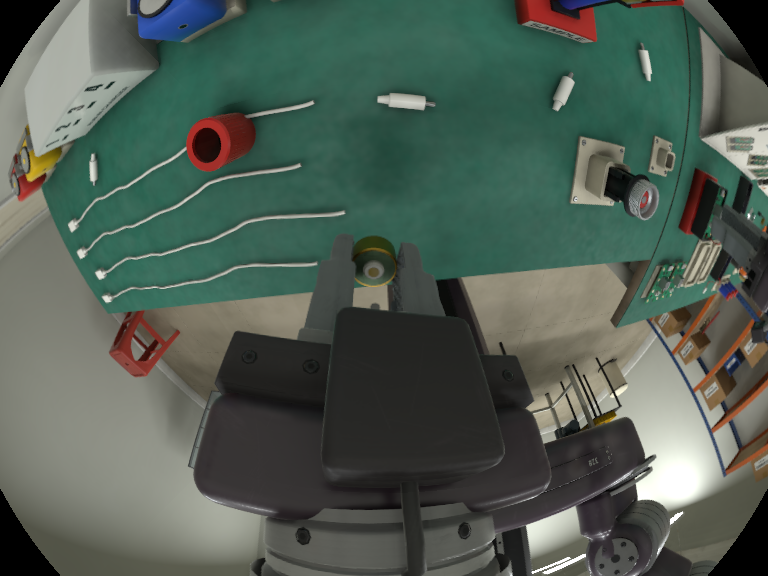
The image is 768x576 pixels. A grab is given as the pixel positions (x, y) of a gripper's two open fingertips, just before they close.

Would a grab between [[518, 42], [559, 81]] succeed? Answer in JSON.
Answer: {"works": false, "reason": "finger_hits_object"}

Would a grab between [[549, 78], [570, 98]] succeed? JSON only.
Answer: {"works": true}

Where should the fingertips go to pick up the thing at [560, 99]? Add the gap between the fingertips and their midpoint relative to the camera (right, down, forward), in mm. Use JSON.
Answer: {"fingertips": [[547, 80], [571, 99]], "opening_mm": 33, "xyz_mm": [161, -180, 150]}

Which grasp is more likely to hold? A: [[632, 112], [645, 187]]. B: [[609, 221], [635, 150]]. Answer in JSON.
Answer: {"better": "B", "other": "slips"}

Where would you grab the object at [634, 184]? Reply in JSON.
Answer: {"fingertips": [[615, 217], [637, 159]]}

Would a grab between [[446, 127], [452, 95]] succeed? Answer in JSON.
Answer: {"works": false, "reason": "misses"}

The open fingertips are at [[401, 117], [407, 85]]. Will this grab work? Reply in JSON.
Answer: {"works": true}

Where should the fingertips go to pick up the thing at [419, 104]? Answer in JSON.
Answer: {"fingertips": [[405, 120], [407, 83]]}

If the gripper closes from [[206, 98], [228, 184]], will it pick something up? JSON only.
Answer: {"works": true}

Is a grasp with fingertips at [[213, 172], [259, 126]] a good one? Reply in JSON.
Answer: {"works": true}

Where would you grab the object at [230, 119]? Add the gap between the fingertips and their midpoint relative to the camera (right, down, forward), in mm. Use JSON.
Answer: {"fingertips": [[219, 181], [260, 104]], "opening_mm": 81, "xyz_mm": [-124, -121, 173]}

